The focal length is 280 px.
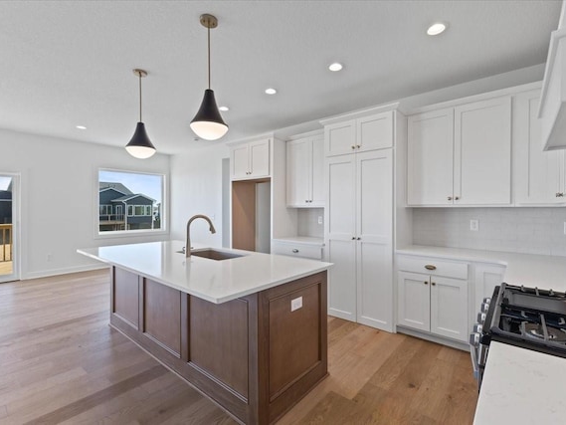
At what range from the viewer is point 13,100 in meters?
3.70

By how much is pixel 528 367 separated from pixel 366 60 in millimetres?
2588

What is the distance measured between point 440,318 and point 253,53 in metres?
2.98

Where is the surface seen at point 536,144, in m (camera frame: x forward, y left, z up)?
(2.33, -2.17, 0.58)

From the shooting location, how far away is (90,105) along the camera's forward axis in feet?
12.6

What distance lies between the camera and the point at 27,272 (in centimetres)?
532

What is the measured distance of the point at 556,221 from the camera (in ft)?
8.05

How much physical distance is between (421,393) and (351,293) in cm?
130

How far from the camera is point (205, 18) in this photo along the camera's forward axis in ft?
6.73

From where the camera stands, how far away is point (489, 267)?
2.36 metres

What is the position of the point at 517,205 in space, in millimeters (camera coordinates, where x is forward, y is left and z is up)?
(2429, -2082, 62)

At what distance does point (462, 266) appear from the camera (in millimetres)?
2489

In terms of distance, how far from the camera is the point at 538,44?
224 centimetres

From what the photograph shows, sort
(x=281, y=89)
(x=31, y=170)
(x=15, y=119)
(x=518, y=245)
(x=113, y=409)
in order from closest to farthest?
(x=113, y=409) → (x=518, y=245) → (x=281, y=89) → (x=15, y=119) → (x=31, y=170)

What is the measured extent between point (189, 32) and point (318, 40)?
102 cm

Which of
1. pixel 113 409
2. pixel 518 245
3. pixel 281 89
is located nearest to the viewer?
pixel 113 409

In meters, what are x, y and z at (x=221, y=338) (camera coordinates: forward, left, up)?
(1.91, 0.41, -0.85)

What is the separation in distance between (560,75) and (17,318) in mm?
5138

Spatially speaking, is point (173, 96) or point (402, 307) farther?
point (173, 96)

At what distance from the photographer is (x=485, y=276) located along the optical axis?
2372 mm

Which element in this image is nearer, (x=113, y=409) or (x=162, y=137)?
(x=113, y=409)

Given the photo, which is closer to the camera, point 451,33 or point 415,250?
point 451,33

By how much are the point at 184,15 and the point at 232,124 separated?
2597 mm
